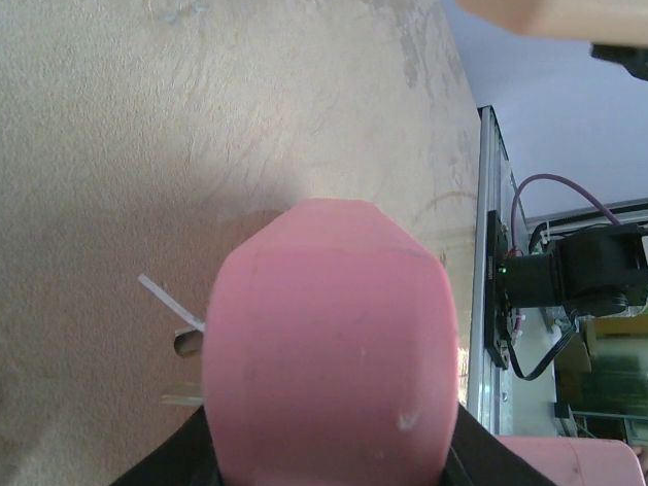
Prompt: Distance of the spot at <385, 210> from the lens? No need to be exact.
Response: 26 cm

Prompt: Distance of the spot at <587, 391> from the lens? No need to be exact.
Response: 379 cm

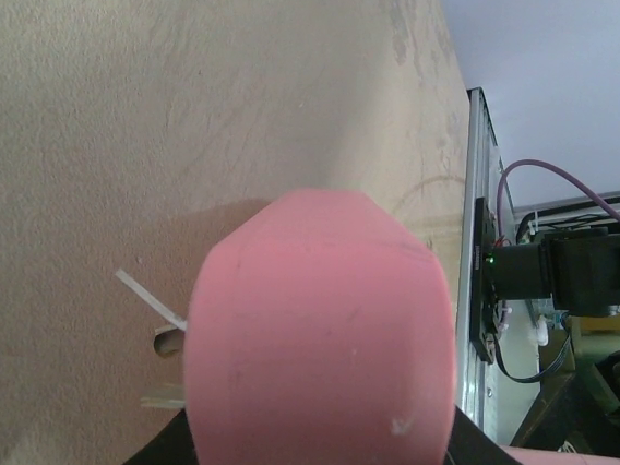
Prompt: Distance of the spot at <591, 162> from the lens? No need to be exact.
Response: 74 cm

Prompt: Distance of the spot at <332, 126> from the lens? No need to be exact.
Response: 23 cm

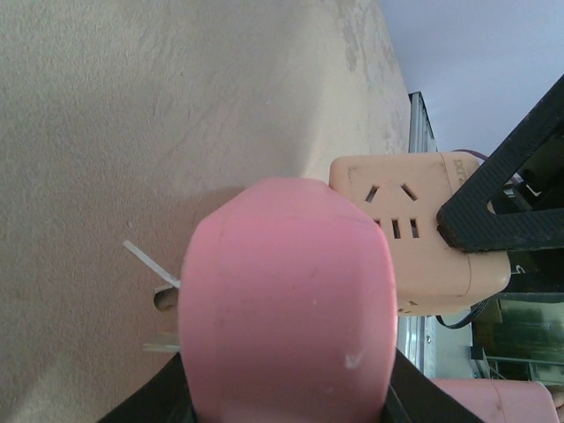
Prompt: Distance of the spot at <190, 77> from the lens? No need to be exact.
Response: 15 cm

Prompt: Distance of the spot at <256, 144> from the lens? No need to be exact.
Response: 19 cm

